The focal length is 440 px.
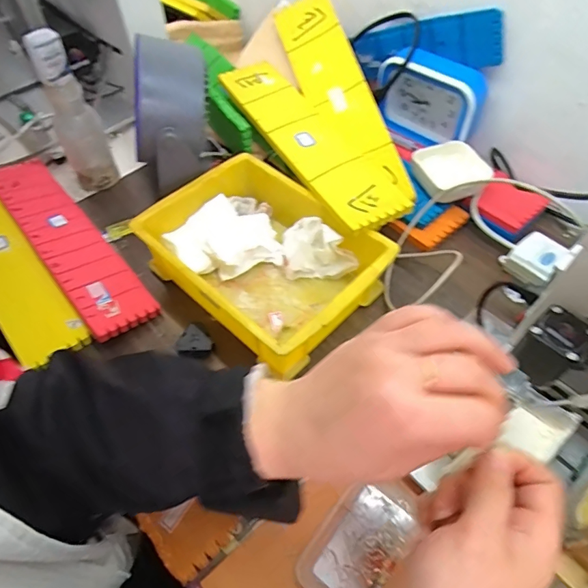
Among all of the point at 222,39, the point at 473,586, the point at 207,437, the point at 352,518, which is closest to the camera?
the point at 473,586

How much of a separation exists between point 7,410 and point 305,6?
0.641m

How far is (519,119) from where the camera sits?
1.773 feet

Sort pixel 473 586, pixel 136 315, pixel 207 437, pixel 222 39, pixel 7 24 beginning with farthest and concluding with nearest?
pixel 222 39 → pixel 7 24 → pixel 136 315 → pixel 207 437 → pixel 473 586

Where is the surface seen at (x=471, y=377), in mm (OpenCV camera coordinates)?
(93, 44, 228)

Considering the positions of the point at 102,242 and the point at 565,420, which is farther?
the point at 102,242

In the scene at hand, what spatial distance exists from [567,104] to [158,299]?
524 millimetres

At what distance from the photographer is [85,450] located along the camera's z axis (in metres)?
0.239

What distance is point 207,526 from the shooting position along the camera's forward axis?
35.3 cm

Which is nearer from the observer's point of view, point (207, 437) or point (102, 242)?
point (207, 437)

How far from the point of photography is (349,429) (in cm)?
23.0

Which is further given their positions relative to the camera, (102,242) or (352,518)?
(102,242)

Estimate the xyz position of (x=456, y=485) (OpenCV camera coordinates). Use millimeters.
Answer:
(94, 111, 251)

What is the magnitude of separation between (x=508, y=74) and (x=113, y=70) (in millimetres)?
577

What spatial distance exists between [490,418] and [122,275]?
0.429 m

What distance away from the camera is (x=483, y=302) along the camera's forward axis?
1.572ft

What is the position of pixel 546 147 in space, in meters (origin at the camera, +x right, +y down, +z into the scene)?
(0.301, -0.175, 0.527)

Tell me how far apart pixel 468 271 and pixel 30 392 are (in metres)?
0.469

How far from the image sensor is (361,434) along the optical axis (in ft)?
0.743

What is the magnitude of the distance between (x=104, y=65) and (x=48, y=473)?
0.697 m

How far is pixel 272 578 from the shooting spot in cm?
34.0

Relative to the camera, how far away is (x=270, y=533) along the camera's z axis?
1.182ft

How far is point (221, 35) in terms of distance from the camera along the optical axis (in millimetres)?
825
